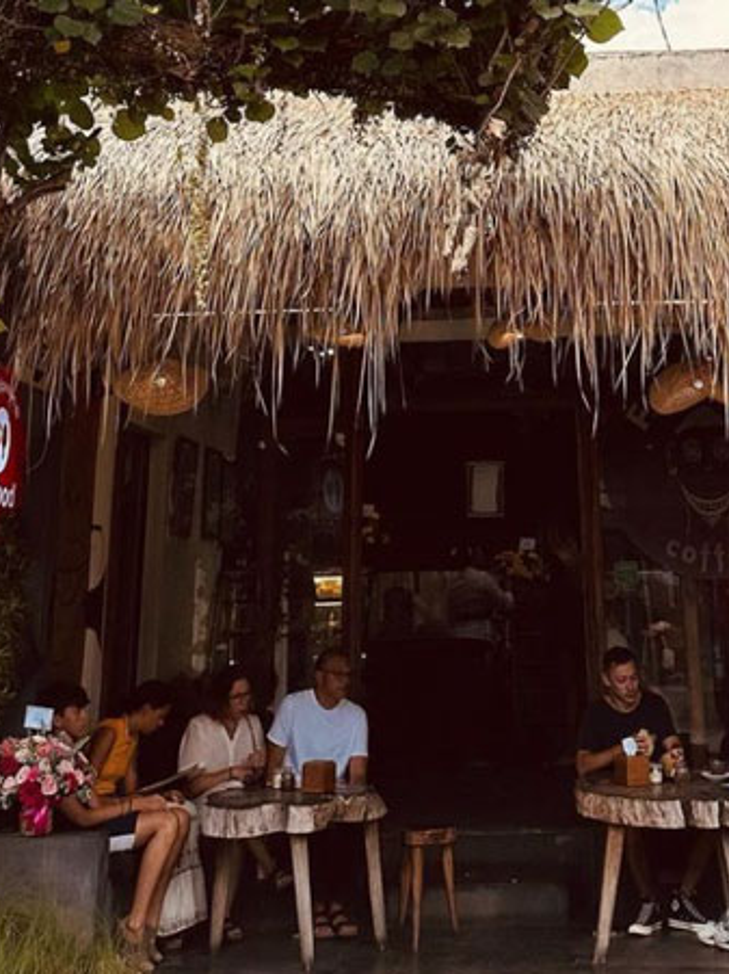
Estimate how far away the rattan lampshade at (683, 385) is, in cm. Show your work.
Opposite edges: (646, 390), (713, 390)
Physical span ≈ 34.0 cm
Span in the image = 713 - 646 = 67 px
Focal length ≈ 920 px
Distance from the camera = focal length × physical span / span in the image = 920 × 34.0 / 67 = 466.9 cm
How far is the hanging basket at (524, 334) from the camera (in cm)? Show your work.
Opposite edges: (485, 337), (555, 334)
Physical span ≈ 30.9 cm
Span in the image = √((555 - 485)² + (337 - 334)²) = 70 px
Distance from the camera = focal length × physical span / span in the image = 920 × 30.9 / 70 = 406.1 cm
